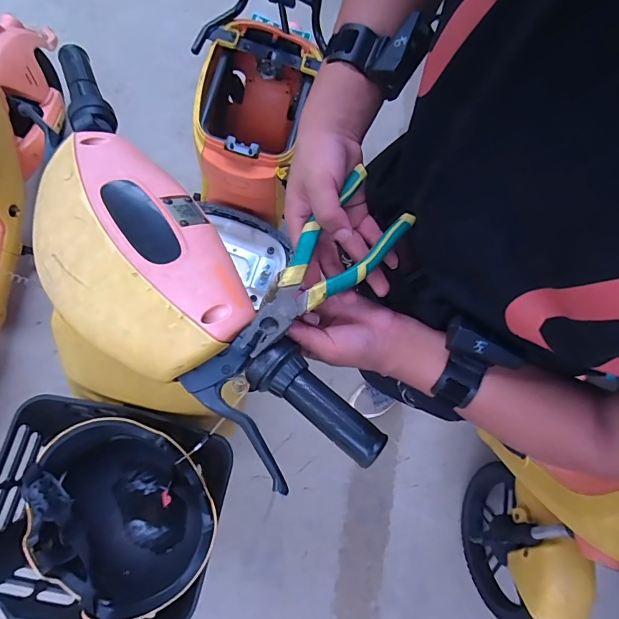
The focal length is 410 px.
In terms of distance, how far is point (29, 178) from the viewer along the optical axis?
1.270 meters

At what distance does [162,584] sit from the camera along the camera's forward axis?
543 mm

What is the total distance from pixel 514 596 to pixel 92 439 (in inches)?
43.39

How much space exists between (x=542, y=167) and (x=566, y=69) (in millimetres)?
53

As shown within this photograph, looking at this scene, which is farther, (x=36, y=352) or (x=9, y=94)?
(x=36, y=352)

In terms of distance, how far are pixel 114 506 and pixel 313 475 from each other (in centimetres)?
75.7

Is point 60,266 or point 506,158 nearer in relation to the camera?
point 506,158

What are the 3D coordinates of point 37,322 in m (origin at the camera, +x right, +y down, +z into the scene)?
(-0.930, 0.043, 1.404)

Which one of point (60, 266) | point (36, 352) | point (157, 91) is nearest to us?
point (60, 266)

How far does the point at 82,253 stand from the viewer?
0.395 metres

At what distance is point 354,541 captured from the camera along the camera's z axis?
4.026 feet

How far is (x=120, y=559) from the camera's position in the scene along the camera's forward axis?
606 mm

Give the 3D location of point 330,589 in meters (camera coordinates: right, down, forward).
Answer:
(0.063, 0.830, 1.214)

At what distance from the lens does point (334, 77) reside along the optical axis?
37.9cm

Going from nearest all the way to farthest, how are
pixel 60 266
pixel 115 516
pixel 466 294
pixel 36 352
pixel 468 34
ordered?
pixel 468 34
pixel 466 294
pixel 60 266
pixel 115 516
pixel 36 352

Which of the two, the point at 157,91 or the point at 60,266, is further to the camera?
the point at 157,91

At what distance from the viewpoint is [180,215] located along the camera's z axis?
44.2 centimetres

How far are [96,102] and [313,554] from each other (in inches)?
50.18

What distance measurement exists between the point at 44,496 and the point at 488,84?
0.662 metres

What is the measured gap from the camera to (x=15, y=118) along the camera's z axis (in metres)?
1.167

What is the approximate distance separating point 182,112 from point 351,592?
5.604ft

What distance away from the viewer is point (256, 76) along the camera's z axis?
1.052 m

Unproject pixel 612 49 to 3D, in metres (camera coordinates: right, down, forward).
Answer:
(0.153, -0.131, 0.207)
